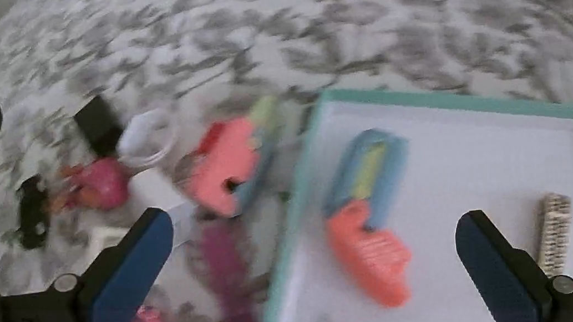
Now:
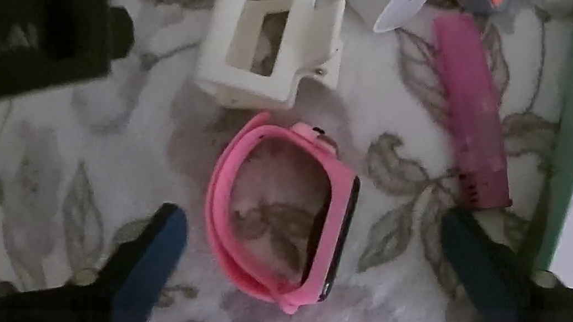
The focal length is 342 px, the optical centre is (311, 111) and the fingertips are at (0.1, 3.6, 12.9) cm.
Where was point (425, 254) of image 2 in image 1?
out of view
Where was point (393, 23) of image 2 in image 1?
[180, 240]
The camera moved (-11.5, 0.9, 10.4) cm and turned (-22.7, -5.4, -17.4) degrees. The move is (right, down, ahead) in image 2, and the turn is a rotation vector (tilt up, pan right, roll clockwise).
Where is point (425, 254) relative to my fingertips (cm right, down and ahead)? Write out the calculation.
In image 1: out of view, so can't triangulate
Estimated depth ~ 11.2 cm
Right of the camera ~ 4.1 cm
Down from the camera ~ 5.2 cm
From the fingertips = (right, down, depth) - fingertips = (4.1, 5.2, 11.2) - (0.1, 3.6, 12.9) = (4.0, 1.6, -1.7) cm
Would the fingertips close on that exact spot? maybe
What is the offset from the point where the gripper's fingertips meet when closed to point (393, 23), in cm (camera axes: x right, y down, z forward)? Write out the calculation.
In image 1: (180, 240)
Lens distortion: too large to triangulate
Estimated depth ~ 13.1 cm
Right of the camera ~ 3.3 cm
Down from the camera ~ -3.5 cm
From the fingertips = (right, down, depth) - fingertips = (3.3, -3.5, 13.1) - (0.1, 3.6, 12.9) = (3.2, -7.1, 0.2) cm
Would the fingertips close on that exact spot? no
